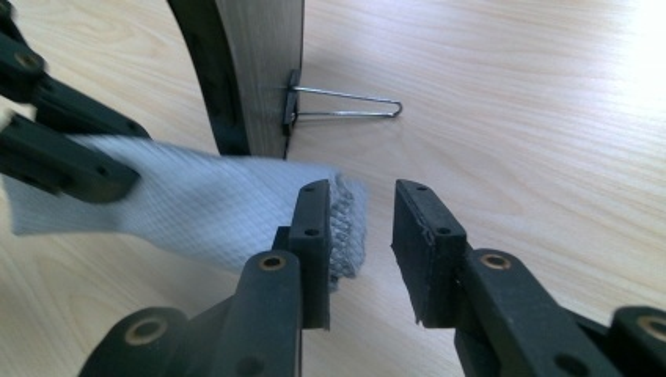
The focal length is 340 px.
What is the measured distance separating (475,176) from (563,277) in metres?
0.066

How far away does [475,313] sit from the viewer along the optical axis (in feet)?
0.224

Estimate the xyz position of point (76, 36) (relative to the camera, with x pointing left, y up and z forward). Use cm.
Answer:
(26.2, 15.5, 34.6)

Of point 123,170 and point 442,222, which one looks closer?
point 442,222

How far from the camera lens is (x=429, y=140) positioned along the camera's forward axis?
21.4 cm

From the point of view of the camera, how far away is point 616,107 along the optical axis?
0.685ft

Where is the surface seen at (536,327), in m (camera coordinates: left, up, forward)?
(-0.031, -0.021, 0.052)

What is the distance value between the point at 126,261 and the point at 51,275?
47 mm

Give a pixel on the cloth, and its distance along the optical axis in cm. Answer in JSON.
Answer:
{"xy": [204, 204], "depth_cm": 11.8}

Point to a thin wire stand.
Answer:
[346, 102]

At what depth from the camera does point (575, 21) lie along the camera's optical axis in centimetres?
25.6

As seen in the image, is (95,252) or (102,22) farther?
(102,22)

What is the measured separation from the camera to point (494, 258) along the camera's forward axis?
7.1 centimetres

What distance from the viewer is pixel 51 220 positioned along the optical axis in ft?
0.428

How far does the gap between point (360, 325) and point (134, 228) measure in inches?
4.18

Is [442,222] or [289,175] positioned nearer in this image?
[442,222]

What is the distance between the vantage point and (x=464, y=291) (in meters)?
0.073

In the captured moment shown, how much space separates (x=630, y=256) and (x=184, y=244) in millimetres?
201

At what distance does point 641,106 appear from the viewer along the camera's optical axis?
0.680ft
